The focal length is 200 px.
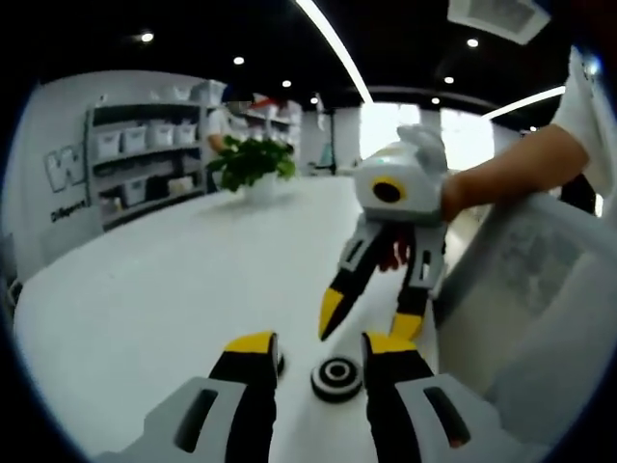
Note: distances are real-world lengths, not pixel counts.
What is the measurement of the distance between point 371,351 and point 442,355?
0.157 metres

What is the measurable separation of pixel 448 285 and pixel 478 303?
0.062m

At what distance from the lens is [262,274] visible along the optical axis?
0.321m

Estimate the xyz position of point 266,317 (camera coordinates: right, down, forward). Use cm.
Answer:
(-5.8, 9.7, 22.9)

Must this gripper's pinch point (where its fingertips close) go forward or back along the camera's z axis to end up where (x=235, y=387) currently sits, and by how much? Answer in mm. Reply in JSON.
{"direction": "back", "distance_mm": 59}

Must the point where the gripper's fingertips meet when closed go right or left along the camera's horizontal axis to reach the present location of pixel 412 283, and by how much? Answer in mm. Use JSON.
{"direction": "right", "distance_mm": 74}

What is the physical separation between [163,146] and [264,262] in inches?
84.14

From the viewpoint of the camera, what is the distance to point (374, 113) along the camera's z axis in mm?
4287

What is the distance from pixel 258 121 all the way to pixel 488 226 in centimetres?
374.5

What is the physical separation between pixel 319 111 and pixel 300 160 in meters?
3.335

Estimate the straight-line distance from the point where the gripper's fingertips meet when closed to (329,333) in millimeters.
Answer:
65

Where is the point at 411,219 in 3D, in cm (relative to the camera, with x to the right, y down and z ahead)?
(8.5, -1.6, 16.7)

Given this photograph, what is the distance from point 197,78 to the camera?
200.6cm

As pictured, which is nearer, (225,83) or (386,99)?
(225,83)

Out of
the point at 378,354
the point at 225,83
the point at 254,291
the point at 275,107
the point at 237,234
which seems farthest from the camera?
the point at 275,107

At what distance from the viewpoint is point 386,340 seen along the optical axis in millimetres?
91

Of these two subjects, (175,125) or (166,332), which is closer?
(166,332)

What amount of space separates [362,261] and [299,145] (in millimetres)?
4849

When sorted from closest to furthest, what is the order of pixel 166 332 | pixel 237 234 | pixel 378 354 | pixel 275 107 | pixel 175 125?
pixel 378 354 → pixel 166 332 → pixel 237 234 → pixel 175 125 → pixel 275 107

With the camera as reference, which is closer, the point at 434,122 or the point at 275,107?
the point at 275,107

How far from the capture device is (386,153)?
0.145 meters

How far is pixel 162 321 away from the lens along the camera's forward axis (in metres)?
0.200

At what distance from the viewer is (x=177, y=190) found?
200.7cm

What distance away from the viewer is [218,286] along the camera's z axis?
0.285 metres

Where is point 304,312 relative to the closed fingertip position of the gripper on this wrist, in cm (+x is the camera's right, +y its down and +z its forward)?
(-1.7, 3.3, 12.5)

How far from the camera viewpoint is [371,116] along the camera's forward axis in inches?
170.69

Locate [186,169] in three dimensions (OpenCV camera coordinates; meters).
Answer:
(-1.814, -0.960, 2.378)
